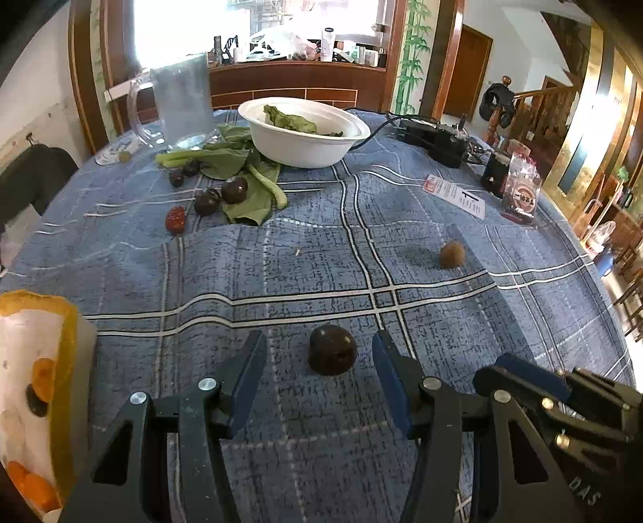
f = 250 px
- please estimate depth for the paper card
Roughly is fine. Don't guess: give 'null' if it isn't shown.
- 261 millimeters
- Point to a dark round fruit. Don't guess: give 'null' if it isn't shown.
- [332, 350]
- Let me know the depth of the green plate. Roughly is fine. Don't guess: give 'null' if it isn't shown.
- null
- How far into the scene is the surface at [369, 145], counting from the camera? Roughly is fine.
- 317 millimeters
